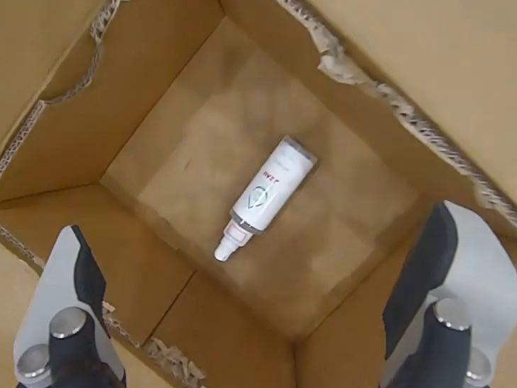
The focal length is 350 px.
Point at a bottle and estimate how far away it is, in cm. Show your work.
Location: (289, 164)
Edge pixels: (217, 259), (302, 146)
Apparent size = √((302 - 217)² + (259 - 146)²) = 141 px
Physical size ≈ 14.0 cm
Distance from the camera = focal length · physical size / apparent size = 350 · 14.0 / 141 = 34.8 cm
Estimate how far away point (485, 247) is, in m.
0.087
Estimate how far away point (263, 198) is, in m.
0.326
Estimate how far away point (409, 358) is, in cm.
7.5
